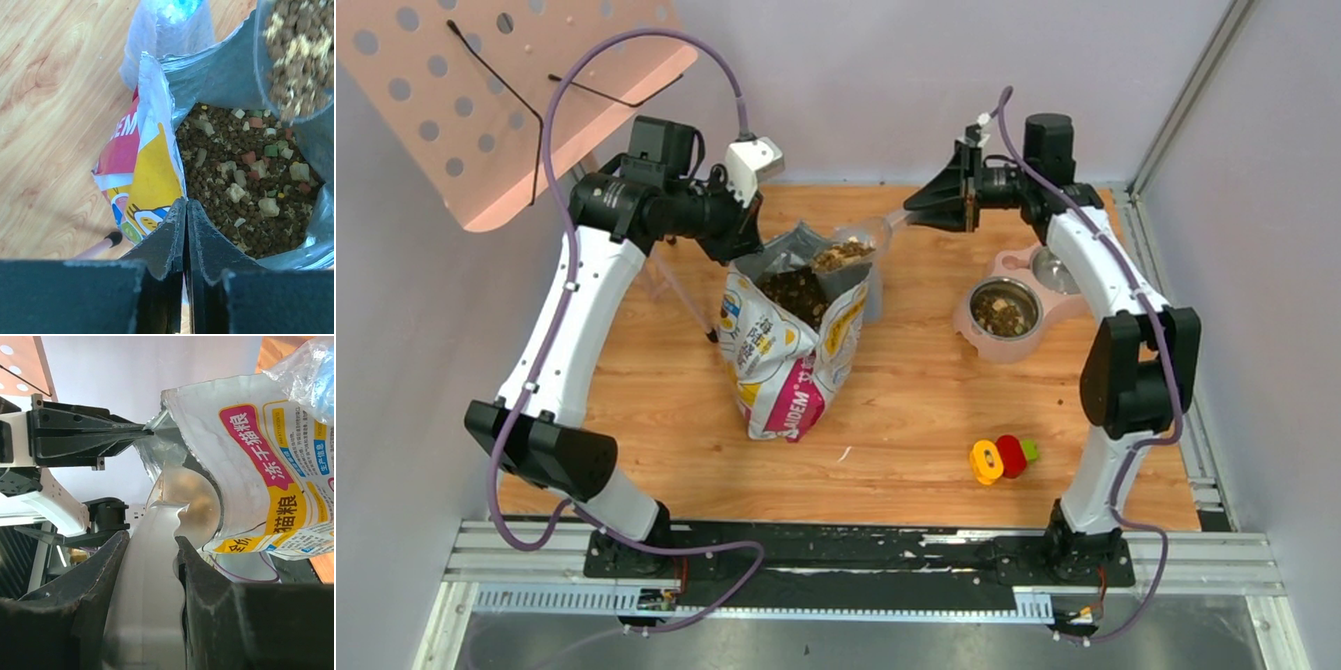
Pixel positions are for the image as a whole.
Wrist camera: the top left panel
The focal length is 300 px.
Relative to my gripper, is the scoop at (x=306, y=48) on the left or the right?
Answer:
Going by the photo, right.
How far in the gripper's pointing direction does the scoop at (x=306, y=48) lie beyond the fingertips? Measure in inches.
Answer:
Estimated 2.5 in.
